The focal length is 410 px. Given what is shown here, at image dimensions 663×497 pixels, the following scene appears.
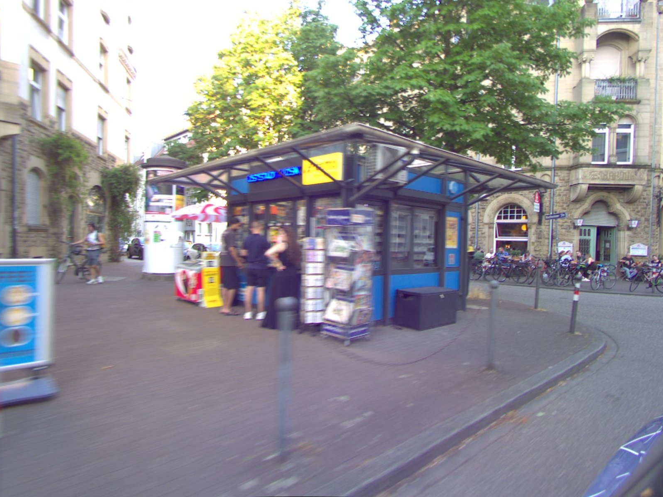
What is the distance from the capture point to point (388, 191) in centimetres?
667

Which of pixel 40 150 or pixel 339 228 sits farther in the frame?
pixel 40 150

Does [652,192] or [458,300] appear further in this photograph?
[652,192]

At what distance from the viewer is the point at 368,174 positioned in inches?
244

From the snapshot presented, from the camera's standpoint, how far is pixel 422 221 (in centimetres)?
826

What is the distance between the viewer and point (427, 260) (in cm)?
938

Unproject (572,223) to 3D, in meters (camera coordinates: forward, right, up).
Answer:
(21.14, 11.83, 1.19)

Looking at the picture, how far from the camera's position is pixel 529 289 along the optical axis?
15.2m

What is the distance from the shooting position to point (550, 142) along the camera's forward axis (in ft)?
37.0

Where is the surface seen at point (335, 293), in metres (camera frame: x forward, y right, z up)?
(5.84, 0.06, -0.61)

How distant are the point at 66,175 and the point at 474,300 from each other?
15.7 m

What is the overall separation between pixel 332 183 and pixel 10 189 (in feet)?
40.5

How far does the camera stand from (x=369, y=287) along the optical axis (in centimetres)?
574

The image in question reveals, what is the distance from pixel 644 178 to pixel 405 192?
62.1 ft

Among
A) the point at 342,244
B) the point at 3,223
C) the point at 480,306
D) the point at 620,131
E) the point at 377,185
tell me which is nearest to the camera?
the point at 342,244

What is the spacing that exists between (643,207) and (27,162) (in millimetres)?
26687

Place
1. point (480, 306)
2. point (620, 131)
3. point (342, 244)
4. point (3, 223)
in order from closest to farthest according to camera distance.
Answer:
point (342, 244)
point (480, 306)
point (3, 223)
point (620, 131)

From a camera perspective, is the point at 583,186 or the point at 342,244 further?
the point at 583,186

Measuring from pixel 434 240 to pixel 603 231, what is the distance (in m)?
19.1

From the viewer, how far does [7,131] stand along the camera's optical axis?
1045cm

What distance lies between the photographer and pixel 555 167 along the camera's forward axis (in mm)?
21163

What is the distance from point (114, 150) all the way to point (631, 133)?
26780 mm

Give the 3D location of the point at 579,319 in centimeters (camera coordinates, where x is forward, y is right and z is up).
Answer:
(848, 488, -135)
